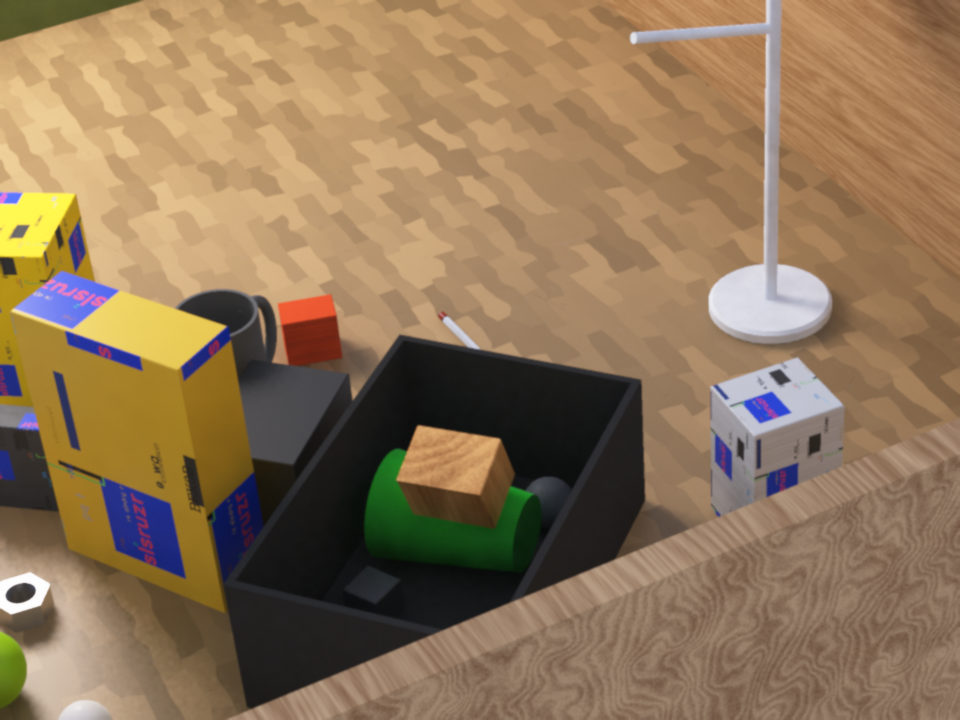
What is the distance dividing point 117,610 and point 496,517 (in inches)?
11.98

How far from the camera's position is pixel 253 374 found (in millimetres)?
1715

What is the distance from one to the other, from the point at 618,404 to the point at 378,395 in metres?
0.18

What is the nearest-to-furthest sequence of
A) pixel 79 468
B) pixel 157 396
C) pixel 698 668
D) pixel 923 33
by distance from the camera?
pixel 698 668 → pixel 157 396 → pixel 79 468 → pixel 923 33

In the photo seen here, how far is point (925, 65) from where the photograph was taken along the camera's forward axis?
1.83 metres

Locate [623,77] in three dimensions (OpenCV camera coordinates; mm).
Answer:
(148, -292, 2219)

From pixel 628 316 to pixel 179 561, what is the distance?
48.7 centimetres

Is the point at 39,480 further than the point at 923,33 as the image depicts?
No

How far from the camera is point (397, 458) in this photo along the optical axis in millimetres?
1615

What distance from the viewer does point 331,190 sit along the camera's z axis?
2.08m

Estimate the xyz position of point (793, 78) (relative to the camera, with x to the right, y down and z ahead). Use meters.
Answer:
(0.298, -0.268, 2.040)

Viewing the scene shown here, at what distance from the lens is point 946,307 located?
1862mm

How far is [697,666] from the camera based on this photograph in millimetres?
921

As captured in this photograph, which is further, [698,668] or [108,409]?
[108,409]

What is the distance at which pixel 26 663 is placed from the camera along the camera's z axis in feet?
5.10

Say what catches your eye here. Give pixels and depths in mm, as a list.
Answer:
- block (456, 476): 1541 mm
- pencil (457, 330): 1875 mm

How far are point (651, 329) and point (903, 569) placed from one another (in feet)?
3.03

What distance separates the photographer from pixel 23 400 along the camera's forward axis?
180.9 cm
